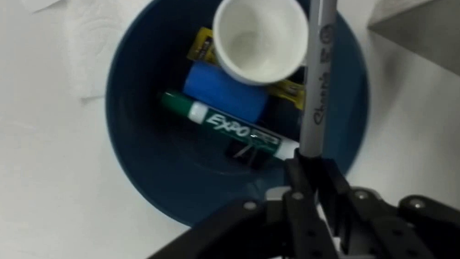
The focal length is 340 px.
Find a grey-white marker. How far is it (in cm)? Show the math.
Location: (319, 75)
Endpoints: (306, 62), (330, 64)
Size in the image = sqrt((330 - 306)^2 + (64 - 62)^2) = 24 px
True size ≈ 1.0 cm
Distance = focal length * true size / size in the image = 340 * 1.0 / 24 = 14.2 cm
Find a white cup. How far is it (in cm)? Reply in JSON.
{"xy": [260, 24], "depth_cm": 21.8}
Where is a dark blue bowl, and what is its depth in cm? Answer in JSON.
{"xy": [181, 172], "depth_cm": 25.4}
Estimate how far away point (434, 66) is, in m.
0.31
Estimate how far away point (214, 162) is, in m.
0.28
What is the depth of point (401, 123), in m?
0.31
